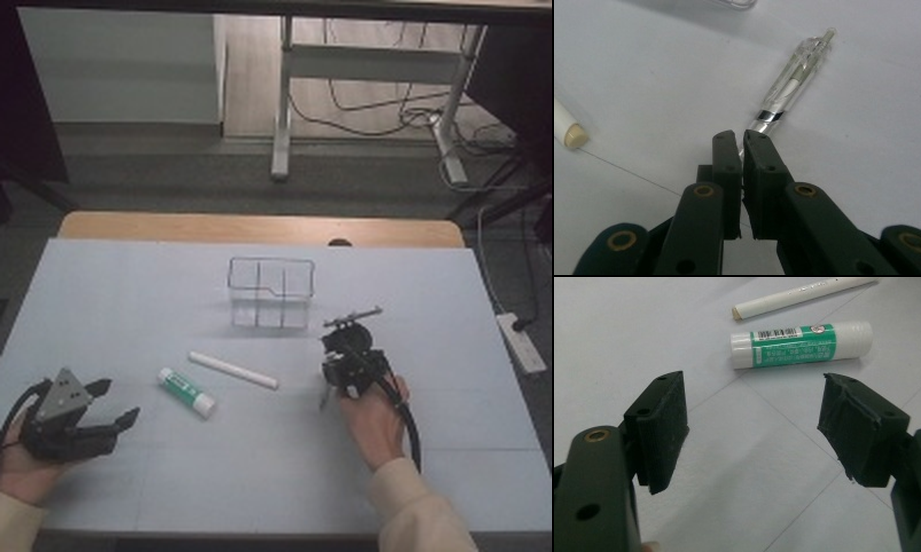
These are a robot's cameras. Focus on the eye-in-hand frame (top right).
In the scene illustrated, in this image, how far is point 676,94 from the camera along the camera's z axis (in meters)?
0.132

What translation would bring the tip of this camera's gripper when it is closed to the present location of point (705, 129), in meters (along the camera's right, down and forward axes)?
(-0.016, -0.010, 0.015)

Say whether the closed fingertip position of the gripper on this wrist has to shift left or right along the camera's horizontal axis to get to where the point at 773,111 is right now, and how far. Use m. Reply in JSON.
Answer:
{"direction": "right", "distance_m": 0.019}

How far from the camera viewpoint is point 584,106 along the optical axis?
0.128 m

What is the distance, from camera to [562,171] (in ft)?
0.391

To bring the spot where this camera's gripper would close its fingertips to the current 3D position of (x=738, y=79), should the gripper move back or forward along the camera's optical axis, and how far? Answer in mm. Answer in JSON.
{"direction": "forward", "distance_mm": 23}

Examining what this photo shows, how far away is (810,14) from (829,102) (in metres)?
0.055

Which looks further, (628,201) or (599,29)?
(599,29)

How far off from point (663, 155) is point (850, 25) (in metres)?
0.127

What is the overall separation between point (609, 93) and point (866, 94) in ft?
0.452

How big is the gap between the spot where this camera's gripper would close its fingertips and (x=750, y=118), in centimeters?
2.5

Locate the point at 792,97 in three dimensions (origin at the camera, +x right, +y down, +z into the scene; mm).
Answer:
(28, -22, 135)

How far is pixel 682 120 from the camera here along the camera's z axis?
0.422 feet

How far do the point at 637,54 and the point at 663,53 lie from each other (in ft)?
0.049

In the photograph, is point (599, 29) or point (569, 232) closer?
point (569, 232)

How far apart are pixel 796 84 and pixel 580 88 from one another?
0.386 feet

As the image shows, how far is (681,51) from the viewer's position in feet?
0.453

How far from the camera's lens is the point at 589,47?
0.446ft

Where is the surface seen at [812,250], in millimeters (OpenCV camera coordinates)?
(16, 24, 54)

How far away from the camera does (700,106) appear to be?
0.430 feet

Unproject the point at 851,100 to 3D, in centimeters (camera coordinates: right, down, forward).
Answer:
(6.0, -2.0, 13.6)

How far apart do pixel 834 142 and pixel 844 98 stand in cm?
2.5

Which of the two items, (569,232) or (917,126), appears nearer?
(569,232)

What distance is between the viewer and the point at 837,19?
14.7 cm

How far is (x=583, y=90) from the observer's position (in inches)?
5.11
